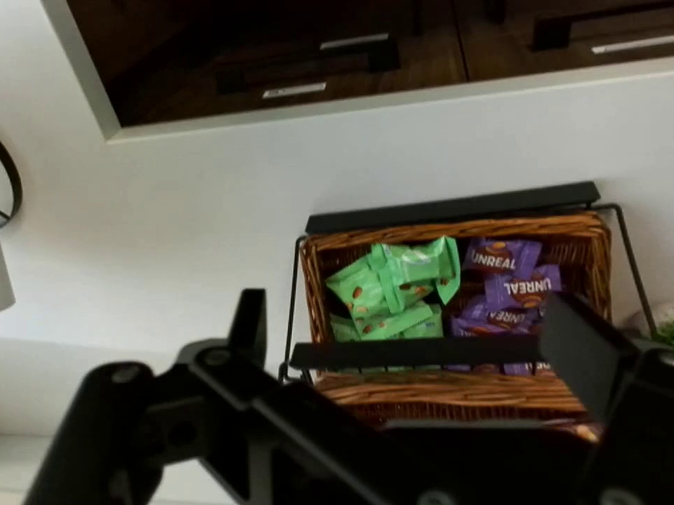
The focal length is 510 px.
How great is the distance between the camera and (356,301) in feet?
1.891

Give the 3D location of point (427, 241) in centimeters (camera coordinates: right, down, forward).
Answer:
(9.3, -1.1, 53.9)

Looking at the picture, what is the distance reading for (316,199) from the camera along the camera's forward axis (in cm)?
56.1

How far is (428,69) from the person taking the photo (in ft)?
1.830

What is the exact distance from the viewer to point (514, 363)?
50.2 cm

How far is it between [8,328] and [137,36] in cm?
49.7

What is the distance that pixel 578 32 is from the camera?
554 millimetres

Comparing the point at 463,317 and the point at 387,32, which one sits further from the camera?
the point at 387,32

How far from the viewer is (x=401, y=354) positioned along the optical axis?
51.1cm

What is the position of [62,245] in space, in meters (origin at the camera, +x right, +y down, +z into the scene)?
(-0.357, -0.010, 0.651)

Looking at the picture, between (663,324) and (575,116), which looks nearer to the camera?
(575,116)

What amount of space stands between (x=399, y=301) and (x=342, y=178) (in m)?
0.145

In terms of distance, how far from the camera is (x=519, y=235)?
0.527 m

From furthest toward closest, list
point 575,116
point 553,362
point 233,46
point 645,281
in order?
point 233,46, point 645,281, point 575,116, point 553,362

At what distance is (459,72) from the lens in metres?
0.539

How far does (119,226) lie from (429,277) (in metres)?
0.376

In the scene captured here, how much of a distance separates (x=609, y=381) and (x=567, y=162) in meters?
0.419

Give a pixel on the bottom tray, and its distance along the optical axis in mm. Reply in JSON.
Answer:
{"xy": [415, 233], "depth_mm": 522}
